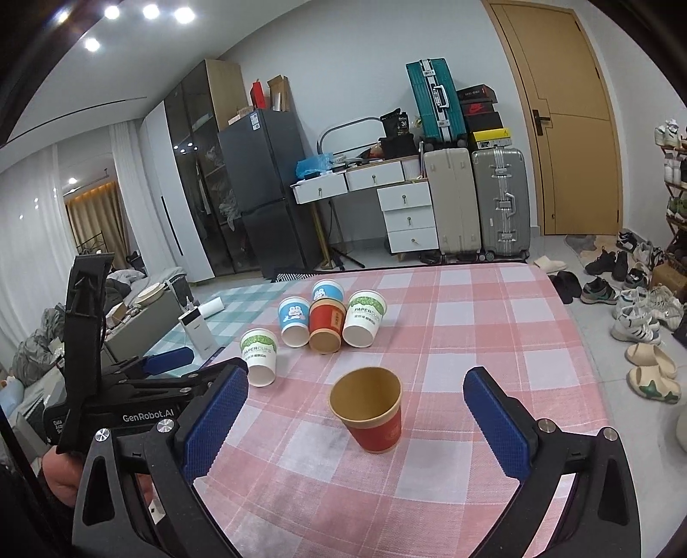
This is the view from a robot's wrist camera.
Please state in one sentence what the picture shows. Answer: The picture shows a two-jawed gripper held over a checked tablecloth on which several paper cups are standing, inside a furnished room.
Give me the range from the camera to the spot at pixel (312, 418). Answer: 33.9 cm
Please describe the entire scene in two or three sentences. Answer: A black gripper with blue pads extends over a table covered with a pink and white checked cloth, where one paper cup stands between the jaws and others are gathered farther back. Behind the table are a dark refrigerator, a white desk with drawers, stacked suitcases and a closed wooden door. Numerous shoes lie on the floor to the right, and pale curtains hang on the left.
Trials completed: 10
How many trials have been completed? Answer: 10 trials
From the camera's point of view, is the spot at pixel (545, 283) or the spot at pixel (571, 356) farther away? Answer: The spot at pixel (545, 283)
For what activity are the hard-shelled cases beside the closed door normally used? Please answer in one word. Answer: Travel
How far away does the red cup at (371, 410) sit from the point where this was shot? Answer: 29.9 cm
